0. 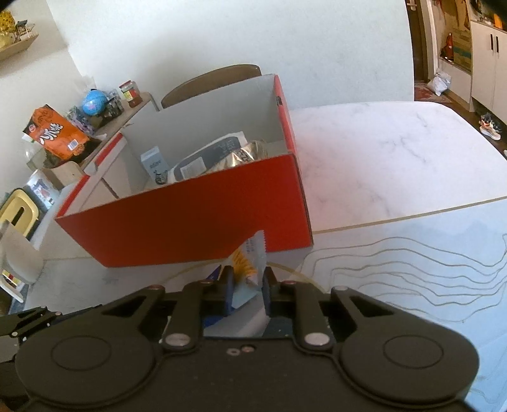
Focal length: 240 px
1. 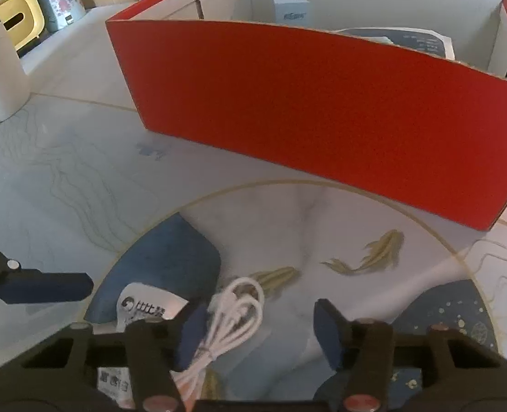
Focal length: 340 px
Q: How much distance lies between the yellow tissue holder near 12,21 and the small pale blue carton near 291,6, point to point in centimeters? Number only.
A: 58.0
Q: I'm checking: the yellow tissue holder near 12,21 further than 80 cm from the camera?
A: No
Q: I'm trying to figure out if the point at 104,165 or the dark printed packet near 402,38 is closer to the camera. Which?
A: dark printed packet near 402,38
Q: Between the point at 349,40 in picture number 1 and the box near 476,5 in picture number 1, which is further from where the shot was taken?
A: box near 476,5 in picture number 1
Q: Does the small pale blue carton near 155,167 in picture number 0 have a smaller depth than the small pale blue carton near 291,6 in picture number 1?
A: No
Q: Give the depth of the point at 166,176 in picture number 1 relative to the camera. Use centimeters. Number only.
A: 24.8
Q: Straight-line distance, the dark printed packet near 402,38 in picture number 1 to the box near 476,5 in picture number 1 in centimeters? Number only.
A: 11.0
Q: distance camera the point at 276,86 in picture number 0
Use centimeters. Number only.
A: 24.9
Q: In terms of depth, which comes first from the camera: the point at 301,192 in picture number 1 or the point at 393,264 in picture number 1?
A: point at 393,264 in picture number 1
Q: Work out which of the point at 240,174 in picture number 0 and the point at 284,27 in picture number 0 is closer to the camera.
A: point at 240,174 in picture number 0
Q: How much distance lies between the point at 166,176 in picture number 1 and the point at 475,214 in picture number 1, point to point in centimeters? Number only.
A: 21.2
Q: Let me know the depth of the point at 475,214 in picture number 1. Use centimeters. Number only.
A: 17.2
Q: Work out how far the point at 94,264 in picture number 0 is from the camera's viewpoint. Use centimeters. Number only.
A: 30.3
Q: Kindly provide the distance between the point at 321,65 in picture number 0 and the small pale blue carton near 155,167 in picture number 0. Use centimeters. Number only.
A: 91.1
